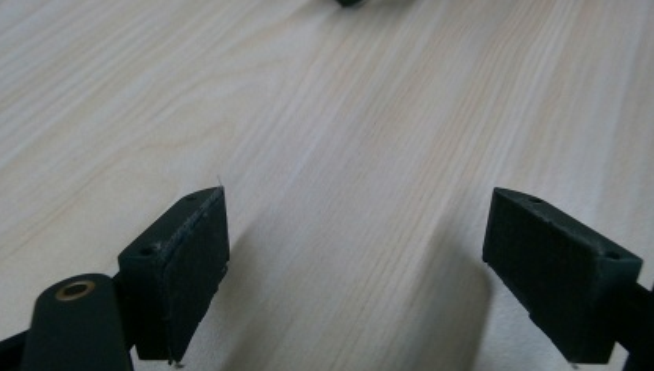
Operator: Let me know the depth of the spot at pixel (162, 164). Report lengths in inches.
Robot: About 4.8 in.
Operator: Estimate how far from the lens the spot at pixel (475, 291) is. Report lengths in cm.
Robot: About 10.2 cm.
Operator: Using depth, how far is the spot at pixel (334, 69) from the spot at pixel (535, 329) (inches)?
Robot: About 4.5 in.
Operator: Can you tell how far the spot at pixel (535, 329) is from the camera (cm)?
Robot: About 9.7 cm.
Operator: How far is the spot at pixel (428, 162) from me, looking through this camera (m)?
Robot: About 0.122 m.
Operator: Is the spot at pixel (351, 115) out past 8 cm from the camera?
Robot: Yes.
